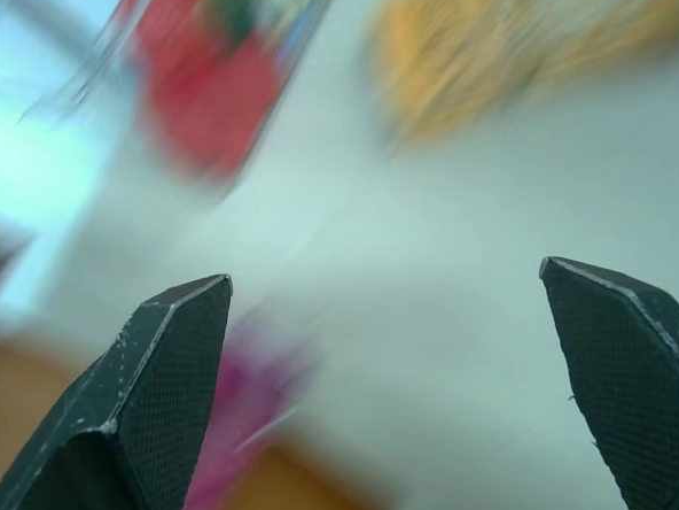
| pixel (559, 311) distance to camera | 9.8 centimeters |
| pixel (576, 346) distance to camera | 9.0 centimeters |
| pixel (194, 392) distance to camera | 7.9 centimeters |
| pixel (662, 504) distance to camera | 6.4 centimeters |
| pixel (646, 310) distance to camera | 7.0 centimeters |
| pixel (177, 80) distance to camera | 46.3 centimeters |
